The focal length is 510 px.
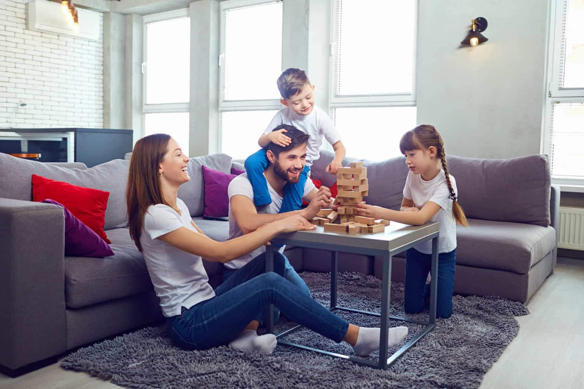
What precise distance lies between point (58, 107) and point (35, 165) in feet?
14.6

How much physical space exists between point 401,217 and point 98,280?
134 cm

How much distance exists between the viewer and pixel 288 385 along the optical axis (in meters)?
1.81

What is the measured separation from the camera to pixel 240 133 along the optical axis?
6027 millimetres

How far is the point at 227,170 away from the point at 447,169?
198cm

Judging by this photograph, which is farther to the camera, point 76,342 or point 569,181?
point 569,181

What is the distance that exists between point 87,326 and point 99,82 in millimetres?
5632

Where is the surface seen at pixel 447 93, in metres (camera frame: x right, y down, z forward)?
(1.35, -0.88, 4.41)

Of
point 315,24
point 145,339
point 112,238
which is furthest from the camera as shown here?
point 315,24

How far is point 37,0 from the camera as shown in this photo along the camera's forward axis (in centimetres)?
623

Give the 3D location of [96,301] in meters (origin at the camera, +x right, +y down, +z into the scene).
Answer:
(-0.83, 0.45, 2.16)

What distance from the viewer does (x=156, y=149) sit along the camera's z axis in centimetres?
201

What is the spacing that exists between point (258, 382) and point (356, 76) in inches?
151

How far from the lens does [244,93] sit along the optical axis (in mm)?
5949

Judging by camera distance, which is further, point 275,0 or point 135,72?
point 135,72

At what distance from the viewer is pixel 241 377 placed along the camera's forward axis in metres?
1.84

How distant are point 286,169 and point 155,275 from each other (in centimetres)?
71

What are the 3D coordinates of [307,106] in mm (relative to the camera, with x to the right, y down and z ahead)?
(82, -469, 2707)

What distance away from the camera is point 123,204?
122 inches

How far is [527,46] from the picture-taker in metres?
4.07

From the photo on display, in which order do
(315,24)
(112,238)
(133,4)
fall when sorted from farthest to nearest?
(133,4) > (315,24) > (112,238)

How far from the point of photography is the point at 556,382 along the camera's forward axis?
195 cm

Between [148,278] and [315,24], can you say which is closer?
[148,278]
